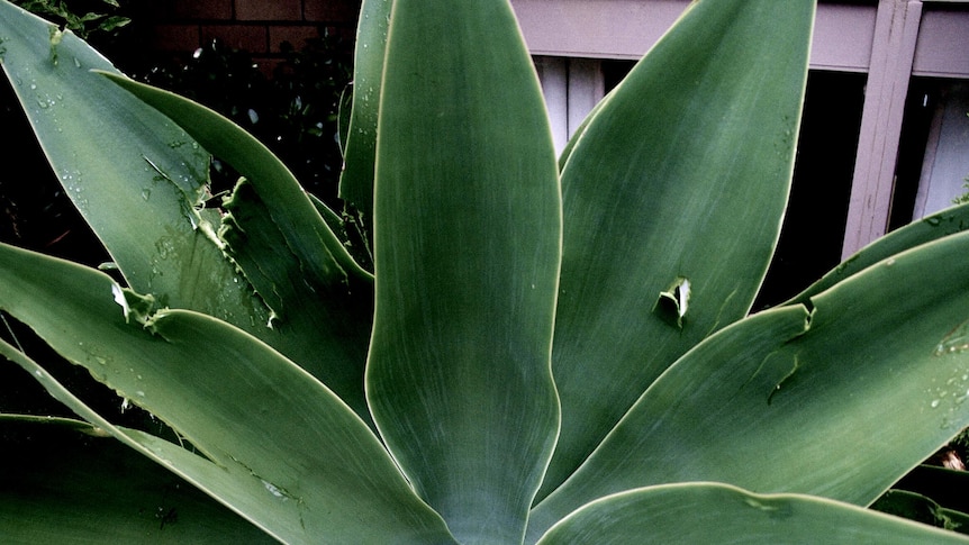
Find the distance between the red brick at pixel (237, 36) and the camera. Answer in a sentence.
The distance between the lens and the red brick at pixel (237, 36) is 3.142m.
